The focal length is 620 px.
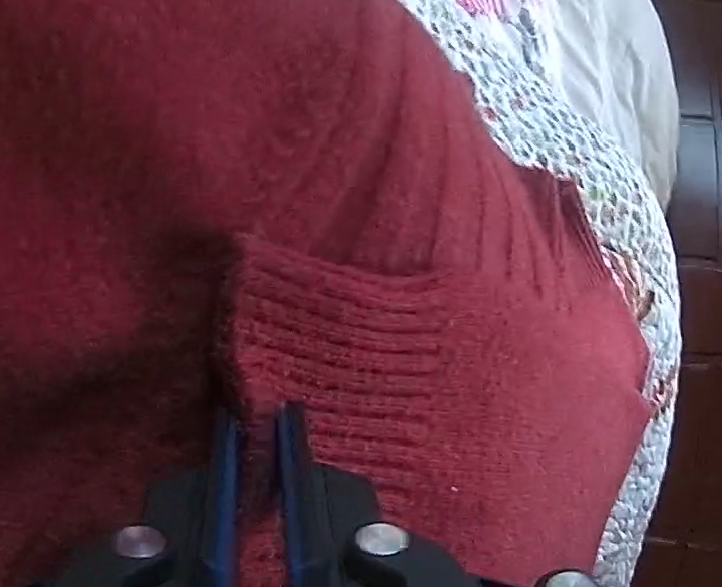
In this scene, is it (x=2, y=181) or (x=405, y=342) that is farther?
(x=405, y=342)

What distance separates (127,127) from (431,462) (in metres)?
0.100

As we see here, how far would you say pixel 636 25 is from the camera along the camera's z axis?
3.190 ft

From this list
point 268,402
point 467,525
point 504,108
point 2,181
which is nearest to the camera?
point 2,181

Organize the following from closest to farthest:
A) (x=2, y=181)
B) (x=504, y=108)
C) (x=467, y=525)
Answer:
(x=2, y=181) → (x=467, y=525) → (x=504, y=108)

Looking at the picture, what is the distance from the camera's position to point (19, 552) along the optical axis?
0.087 m

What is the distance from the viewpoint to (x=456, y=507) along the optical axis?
0.489 feet

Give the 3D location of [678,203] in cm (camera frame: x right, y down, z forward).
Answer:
(69.2, -18.1, 119.6)

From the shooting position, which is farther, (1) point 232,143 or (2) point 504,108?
(2) point 504,108

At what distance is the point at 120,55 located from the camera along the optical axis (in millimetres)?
98

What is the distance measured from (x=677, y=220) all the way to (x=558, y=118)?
88.8 centimetres

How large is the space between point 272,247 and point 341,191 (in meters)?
0.026

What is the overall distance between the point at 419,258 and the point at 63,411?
9.2cm

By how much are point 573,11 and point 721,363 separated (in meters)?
0.723

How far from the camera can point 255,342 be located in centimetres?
11.8

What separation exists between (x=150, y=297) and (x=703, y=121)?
144.2 centimetres

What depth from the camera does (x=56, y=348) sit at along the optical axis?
9.2 cm

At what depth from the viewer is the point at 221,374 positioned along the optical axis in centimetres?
11.6

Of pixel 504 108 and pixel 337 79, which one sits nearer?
pixel 337 79

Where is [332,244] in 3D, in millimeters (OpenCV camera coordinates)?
(-6, -11, 136)

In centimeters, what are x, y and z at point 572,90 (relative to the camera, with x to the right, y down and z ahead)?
(31.0, -28.0, 81.2)

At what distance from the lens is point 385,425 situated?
0.136 m

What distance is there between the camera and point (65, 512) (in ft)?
0.308
